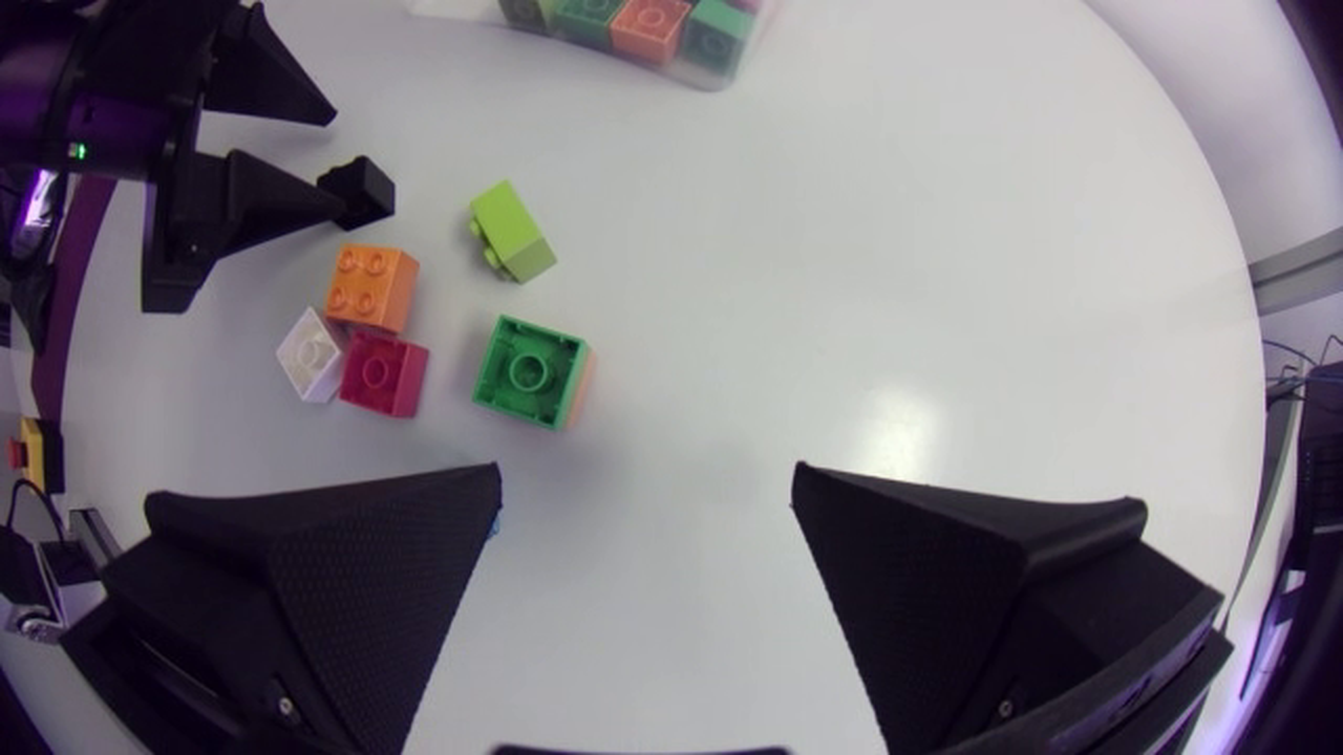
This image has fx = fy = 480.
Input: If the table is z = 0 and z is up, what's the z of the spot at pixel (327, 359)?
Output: Its height is 2.2 centimetres.
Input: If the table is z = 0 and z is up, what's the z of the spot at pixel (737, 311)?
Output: Its height is 0.0 centimetres.
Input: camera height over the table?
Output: It's 19.6 centimetres up.
